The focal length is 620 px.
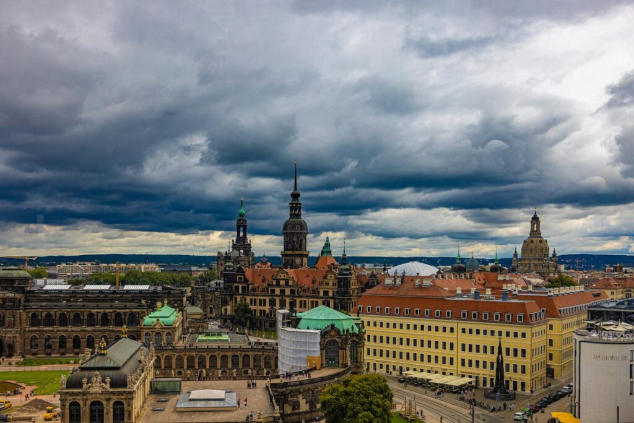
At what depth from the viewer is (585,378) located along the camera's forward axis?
261 ft

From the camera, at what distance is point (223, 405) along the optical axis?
73.9 m

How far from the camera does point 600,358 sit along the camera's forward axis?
259 feet

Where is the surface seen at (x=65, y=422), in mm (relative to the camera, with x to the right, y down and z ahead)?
(-26610, 22257, 65750)

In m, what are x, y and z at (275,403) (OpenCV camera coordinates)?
(-5.05, 23.55, 76.31)

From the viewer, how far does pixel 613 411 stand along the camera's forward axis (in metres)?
77.7

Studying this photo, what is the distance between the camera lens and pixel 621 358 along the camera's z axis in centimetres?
7825

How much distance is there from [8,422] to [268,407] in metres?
33.2

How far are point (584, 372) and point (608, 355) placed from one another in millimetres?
3795

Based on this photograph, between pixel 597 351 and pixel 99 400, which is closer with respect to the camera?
pixel 99 400

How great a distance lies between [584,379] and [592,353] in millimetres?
3597

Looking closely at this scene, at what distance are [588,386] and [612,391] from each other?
2732 mm

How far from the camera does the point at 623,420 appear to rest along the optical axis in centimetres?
7775

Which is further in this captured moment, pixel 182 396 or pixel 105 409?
pixel 182 396

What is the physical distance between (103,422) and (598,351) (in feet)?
197

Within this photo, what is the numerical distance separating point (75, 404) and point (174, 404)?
44.9 ft

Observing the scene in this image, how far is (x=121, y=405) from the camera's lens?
6656 cm

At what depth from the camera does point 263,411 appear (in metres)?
74.2

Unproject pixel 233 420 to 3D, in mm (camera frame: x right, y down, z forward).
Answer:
(-9290, 23277, 69375)

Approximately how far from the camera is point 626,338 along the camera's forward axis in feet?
260

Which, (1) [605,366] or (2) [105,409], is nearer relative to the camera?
(2) [105,409]
